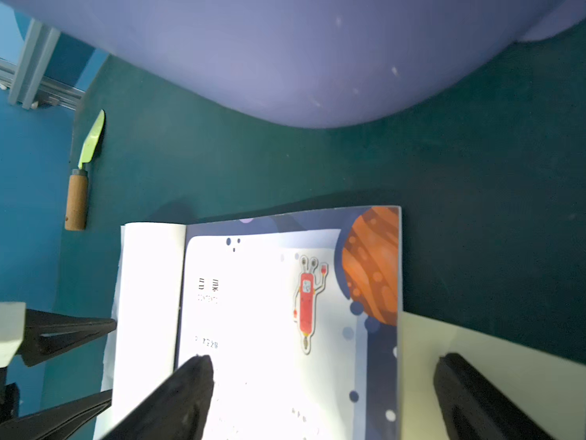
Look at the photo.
To grasp the pale sticky note seen at column 522, row 376, the jaws have to slide right.
The camera sees the pale sticky note seen at column 522, row 376 at a depth of 9 centimeters.
